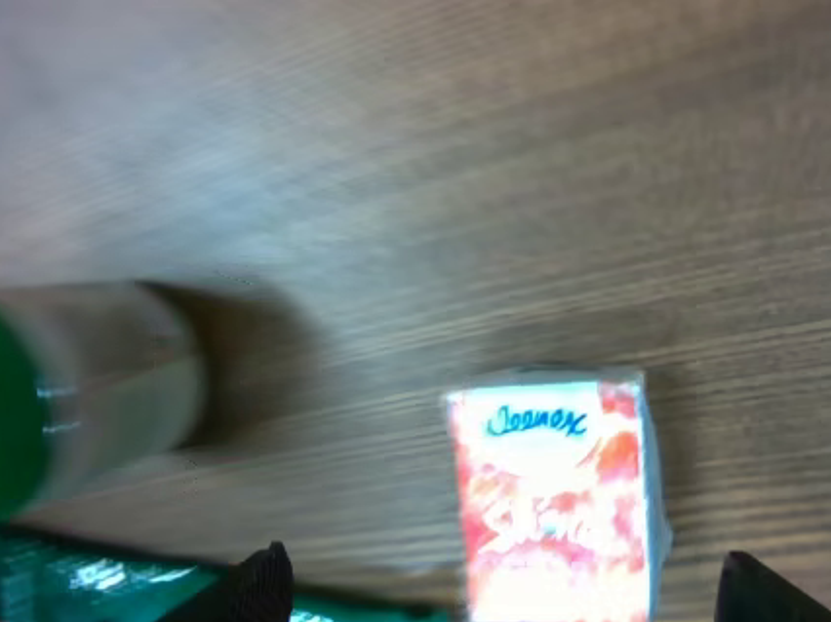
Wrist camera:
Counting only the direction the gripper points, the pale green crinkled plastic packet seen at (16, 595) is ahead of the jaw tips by 12.5 cm.
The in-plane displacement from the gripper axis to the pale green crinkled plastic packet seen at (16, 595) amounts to 20.7 cm left and 13.5 cm down.
